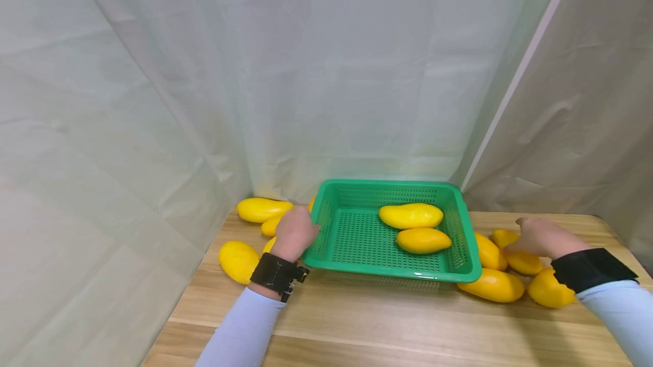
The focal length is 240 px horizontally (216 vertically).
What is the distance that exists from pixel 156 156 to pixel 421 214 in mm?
602

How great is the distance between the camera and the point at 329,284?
0.55 m

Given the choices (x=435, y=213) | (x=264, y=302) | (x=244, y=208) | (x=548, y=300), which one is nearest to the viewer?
(x=264, y=302)

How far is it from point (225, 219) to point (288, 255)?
1.298 ft

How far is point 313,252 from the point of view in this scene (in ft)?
1.70

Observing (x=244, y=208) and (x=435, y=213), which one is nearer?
(x=435, y=213)

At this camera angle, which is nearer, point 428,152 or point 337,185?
point 428,152

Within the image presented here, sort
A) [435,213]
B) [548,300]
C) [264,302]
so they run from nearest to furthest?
1. [264,302]
2. [548,300]
3. [435,213]

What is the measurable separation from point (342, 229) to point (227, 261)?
0.940ft

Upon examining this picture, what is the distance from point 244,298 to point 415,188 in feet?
1.50

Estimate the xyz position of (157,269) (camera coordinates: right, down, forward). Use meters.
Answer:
(-0.367, 0.195, 0.492)

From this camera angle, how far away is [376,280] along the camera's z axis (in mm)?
547

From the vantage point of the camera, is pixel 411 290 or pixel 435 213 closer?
pixel 411 290

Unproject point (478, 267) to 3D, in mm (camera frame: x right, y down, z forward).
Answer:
(260, 171, 442)

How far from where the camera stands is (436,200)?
2.052ft

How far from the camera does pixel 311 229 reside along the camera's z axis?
45.1 centimetres

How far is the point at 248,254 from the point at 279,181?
0.21 meters

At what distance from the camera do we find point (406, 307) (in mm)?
499

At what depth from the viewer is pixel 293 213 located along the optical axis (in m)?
0.47

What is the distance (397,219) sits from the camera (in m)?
0.59

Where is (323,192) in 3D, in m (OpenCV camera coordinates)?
(-0.033, 0.025, 0.618)

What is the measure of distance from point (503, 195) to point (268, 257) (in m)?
0.58

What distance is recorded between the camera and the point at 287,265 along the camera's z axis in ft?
1.28
